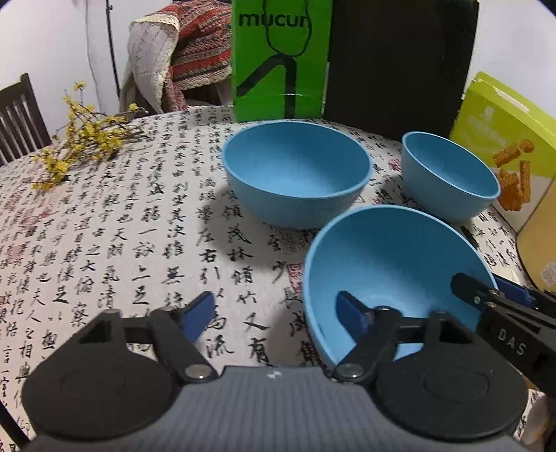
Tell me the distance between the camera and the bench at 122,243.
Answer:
256 millimeters
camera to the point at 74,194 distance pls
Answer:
318 millimeters
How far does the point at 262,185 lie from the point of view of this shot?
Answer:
312 millimeters
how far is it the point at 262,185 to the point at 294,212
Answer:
105 millimeters
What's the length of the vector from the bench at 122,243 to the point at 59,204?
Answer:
180 millimeters
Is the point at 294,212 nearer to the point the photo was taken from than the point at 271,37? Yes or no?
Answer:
Yes
